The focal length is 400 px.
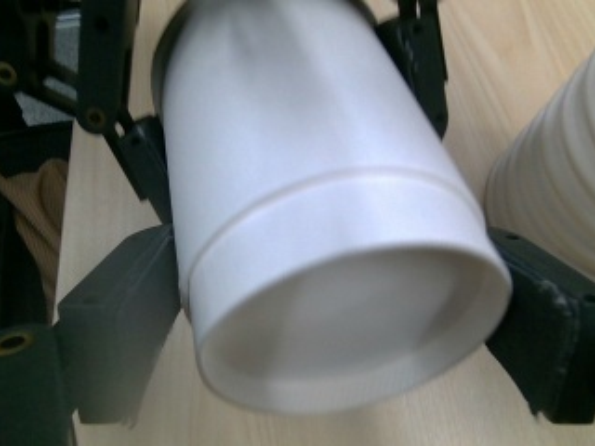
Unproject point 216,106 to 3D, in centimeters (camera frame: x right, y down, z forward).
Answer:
(-1.8, -2.7, 9.1)

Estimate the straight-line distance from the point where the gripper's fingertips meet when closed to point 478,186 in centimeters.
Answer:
12.0

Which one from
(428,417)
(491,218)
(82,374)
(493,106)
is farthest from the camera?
(493,106)

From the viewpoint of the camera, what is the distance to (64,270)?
0.580 ft

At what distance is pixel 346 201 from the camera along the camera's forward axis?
7.3 centimetres

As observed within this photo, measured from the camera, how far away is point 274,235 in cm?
7.2

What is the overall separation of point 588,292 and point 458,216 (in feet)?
0.08

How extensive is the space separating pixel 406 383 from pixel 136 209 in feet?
0.47

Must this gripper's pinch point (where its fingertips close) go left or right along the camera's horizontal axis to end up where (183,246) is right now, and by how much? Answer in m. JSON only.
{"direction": "left", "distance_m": 0.028}

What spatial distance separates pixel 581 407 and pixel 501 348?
1.6 centimetres

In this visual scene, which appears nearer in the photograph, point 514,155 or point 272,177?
point 272,177

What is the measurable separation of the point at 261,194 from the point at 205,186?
0.01 metres

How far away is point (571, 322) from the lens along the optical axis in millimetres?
66

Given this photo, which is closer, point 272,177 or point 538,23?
point 272,177

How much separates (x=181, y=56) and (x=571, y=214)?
13.5 centimetres

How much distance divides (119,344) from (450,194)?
67 mm

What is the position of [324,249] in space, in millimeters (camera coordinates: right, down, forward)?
(5, 5, 69)

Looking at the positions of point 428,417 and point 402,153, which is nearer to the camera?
point 402,153

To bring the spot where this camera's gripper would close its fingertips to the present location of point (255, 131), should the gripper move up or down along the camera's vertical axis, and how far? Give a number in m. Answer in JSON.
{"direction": "up", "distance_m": 0.028}

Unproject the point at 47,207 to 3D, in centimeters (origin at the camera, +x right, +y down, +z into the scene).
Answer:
(-17.5, -1.1, 27.5)

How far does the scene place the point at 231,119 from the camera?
8.8 centimetres

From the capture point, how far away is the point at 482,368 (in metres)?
0.16

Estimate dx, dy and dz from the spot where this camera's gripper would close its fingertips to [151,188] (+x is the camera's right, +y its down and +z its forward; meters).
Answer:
(-0.047, -0.018, 0.002)

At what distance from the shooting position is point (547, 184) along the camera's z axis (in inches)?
5.80

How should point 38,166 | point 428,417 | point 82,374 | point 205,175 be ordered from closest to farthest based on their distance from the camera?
point 82,374, point 205,175, point 428,417, point 38,166

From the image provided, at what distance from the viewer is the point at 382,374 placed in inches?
3.96

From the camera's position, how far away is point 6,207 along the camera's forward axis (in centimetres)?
26.3
